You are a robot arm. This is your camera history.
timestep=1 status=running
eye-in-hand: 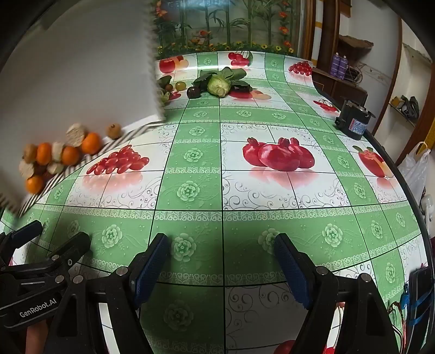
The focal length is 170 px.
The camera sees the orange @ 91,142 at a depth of 18 cm.
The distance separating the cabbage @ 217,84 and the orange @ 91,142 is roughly 24 cm.
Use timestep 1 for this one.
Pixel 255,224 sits 13 cm from the camera.
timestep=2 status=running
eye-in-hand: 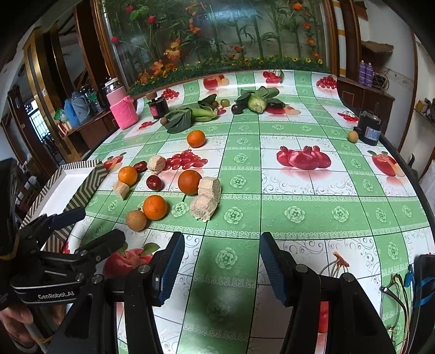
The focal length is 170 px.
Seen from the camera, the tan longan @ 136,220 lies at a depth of 18 cm.
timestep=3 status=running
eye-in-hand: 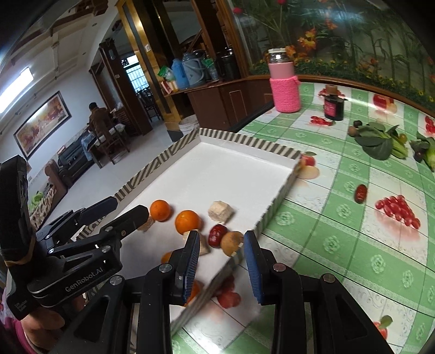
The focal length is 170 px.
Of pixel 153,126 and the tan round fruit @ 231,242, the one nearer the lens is the tan round fruit @ 231,242.
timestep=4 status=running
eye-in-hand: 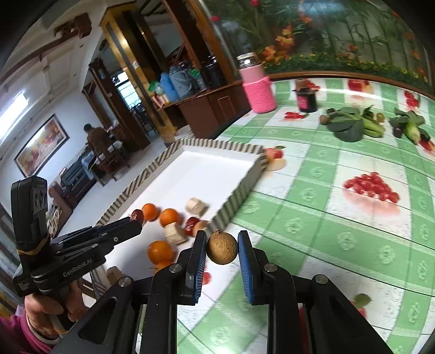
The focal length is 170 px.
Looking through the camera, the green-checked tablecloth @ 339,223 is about 16 cm away.
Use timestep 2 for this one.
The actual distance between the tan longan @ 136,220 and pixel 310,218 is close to 20 cm.
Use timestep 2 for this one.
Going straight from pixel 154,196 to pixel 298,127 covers 29 cm.
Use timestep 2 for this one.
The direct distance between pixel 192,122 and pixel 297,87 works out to 37 cm.
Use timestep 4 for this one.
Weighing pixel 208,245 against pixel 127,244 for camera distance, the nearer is pixel 208,245.
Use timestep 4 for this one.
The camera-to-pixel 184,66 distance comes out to 132 cm.
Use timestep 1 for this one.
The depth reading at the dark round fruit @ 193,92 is 28 cm.
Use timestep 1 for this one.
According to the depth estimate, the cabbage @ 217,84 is 27 cm from the camera.
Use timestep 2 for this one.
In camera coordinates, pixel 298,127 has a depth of 29 cm.
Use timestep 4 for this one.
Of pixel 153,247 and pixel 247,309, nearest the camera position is pixel 247,309.
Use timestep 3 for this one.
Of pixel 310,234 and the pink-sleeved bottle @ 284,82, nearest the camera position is pixel 310,234.
